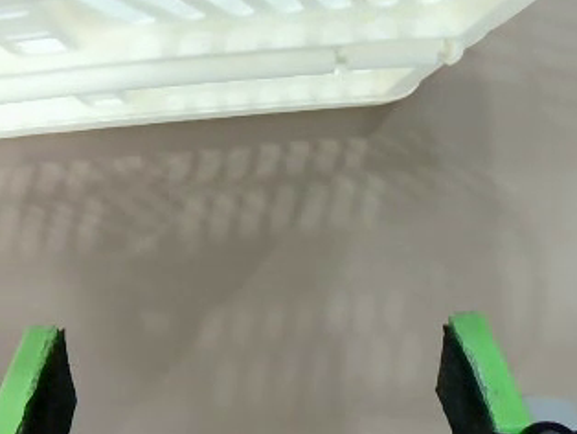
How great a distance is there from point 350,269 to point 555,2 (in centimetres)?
14.3

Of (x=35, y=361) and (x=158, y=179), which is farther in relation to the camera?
(x=158, y=179)

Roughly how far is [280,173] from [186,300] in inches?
2.33

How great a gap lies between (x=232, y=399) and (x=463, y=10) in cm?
16.9

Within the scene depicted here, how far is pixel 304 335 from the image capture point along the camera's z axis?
0.251 meters

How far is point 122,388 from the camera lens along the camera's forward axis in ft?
0.804

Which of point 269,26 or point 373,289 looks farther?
point 373,289

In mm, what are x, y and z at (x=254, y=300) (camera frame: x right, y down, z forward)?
(-13, 31, 249)

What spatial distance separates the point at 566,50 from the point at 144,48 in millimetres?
194

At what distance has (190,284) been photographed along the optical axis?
0.811 ft

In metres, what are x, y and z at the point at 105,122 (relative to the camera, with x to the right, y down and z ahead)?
(-0.067, -0.034, 0.237)

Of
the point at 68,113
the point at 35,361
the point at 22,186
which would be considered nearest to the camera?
the point at 35,361

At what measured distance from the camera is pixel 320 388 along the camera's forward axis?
251 mm

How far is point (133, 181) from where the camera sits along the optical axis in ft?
0.806

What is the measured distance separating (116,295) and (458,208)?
0.443 ft

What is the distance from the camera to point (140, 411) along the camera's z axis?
0.246 meters

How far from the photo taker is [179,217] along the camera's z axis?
0.247 m

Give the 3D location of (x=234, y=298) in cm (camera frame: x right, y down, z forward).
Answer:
(-2.0, 3.1, 24.9)

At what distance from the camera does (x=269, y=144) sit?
250 mm

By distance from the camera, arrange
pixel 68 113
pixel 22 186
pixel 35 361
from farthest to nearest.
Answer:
pixel 22 186
pixel 68 113
pixel 35 361

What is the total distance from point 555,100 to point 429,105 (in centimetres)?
5.6

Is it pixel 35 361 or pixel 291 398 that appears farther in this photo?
pixel 291 398

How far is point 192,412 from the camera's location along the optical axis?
24.7 cm
